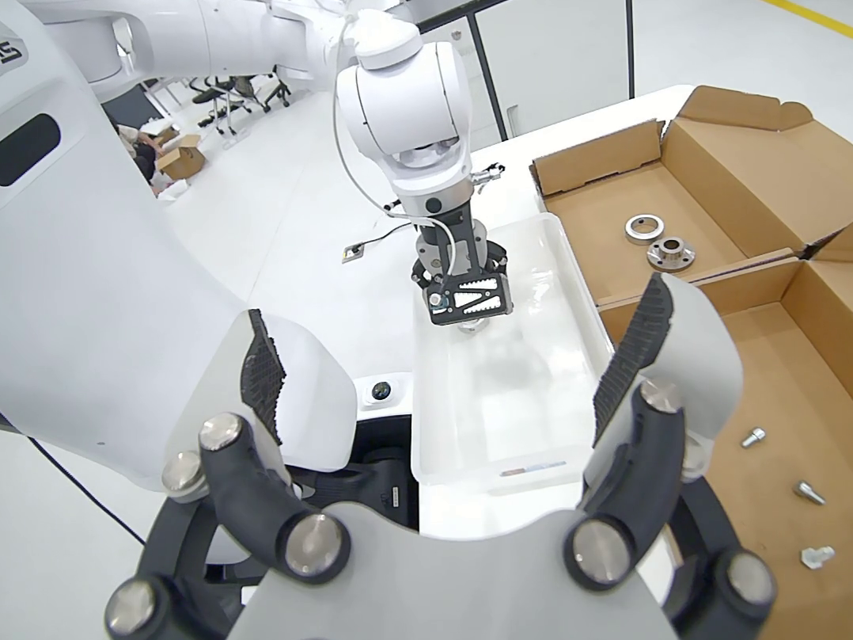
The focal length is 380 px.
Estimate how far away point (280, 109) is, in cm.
441.9
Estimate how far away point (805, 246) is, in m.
0.374
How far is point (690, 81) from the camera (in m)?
2.044
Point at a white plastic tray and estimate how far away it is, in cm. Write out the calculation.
Position in the image: (503, 399)
Endpoints: (510, 492), (514, 223)
Span in pixels = √((514 - 510)² + (492 - 223)²) = 269 px
Physical span ≈ 31.5 cm
Depth = focal length × physical span / span in pixels = 380 × 31.5 / 269 = 44.5 cm
